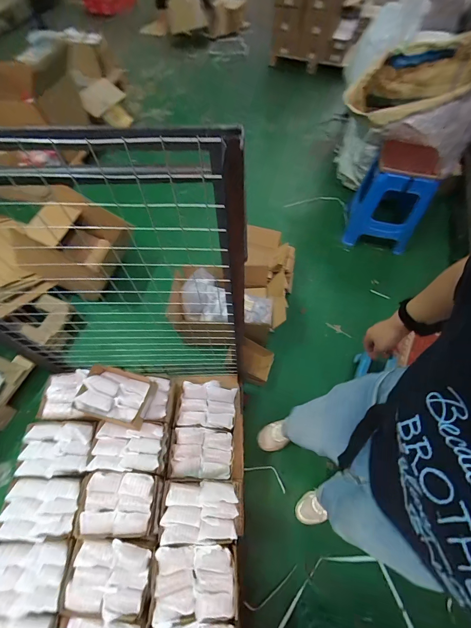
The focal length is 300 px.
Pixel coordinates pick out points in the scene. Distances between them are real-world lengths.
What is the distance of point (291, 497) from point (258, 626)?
0.387 metres

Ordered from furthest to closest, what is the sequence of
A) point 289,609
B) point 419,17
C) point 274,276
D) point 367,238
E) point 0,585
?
point 419,17 > point 367,238 > point 274,276 > point 289,609 > point 0,585

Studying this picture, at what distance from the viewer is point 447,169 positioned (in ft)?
5.623

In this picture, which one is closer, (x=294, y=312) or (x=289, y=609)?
(x=289, y=609)

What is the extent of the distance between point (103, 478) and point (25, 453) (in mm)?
258

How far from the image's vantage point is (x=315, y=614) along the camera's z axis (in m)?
0.989

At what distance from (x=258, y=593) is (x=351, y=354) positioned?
3.196 feet

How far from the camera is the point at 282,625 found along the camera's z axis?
97.3 cm

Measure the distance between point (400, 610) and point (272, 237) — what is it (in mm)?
1498

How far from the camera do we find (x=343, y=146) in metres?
1.929

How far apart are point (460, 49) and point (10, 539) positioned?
2.753 meters

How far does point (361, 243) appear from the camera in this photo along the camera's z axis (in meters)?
1.670

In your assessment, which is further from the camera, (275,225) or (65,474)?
(275,225)

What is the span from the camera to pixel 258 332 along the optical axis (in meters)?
1.315

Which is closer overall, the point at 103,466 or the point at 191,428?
the point at 103,466

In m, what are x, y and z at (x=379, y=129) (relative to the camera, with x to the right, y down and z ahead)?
(0.700, -0.897, 1.432)

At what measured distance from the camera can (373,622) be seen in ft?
3.196

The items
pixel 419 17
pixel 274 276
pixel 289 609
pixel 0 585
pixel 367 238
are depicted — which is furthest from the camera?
pixel 419 17

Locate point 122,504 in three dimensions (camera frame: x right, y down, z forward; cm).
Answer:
(-32.3, 54.6, 84.4)

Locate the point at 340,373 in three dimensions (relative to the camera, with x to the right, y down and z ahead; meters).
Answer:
(0.487, 0.278, 1.368)

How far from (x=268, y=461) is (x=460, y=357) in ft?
3.657

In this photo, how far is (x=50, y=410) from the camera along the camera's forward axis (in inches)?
37.98

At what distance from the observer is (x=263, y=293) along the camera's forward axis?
1.462 m
